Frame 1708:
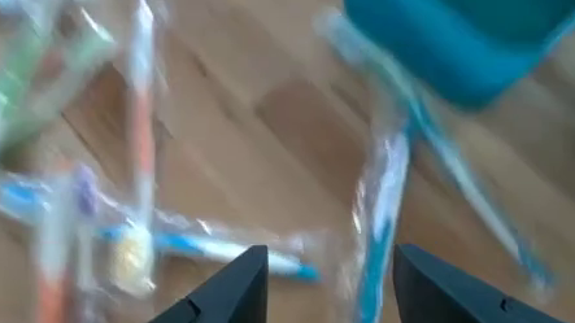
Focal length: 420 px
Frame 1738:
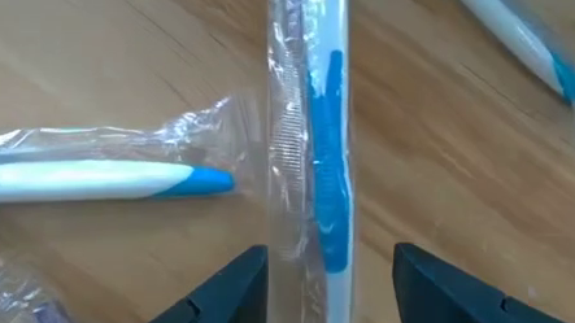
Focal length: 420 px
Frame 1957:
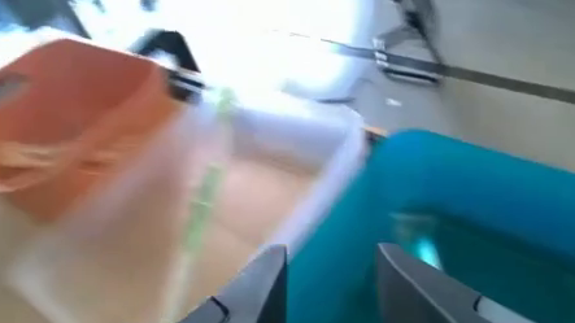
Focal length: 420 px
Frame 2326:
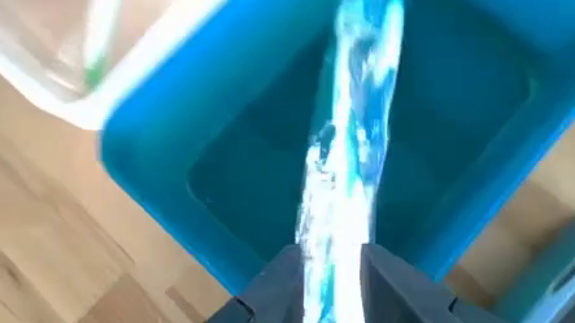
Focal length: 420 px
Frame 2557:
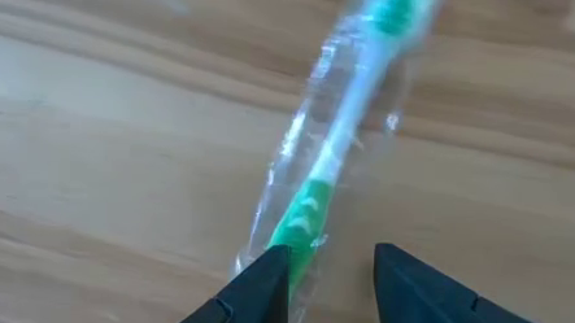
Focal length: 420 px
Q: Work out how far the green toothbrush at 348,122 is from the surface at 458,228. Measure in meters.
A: That's roughly 0.036 m.
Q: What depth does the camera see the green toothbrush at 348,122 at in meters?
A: That's 0.099 m.
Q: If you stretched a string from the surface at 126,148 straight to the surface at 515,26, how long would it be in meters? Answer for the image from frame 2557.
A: Estimated: 0.097 m.
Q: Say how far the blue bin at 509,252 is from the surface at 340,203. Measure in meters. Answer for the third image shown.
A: About 0.101 m.
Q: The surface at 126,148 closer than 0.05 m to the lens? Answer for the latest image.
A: no
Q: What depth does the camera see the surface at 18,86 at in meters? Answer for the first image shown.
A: Maybe 0.255 m.
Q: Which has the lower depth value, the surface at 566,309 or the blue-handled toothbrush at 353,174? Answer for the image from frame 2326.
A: The closer one is the surface at 566,309.
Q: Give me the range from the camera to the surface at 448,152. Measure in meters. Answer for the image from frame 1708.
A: Looks like 0.225 m.
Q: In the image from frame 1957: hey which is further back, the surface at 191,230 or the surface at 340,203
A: It would be the surface at 191,230.
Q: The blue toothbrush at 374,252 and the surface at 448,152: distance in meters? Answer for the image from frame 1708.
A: Around 0.068 m, point to point.
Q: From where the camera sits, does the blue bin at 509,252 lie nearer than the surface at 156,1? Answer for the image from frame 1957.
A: yes
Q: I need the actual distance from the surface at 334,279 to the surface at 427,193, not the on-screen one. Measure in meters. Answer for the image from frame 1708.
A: My estimate is 0.067 m.
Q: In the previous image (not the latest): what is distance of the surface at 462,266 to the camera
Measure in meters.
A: The depth is 0.192 m.
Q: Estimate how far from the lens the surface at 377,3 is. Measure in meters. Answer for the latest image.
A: Around 0.094 m.
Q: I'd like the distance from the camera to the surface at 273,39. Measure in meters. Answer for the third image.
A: Around 2.271 m.
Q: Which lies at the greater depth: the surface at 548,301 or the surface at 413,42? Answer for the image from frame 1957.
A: Probably the surface at 413,42.
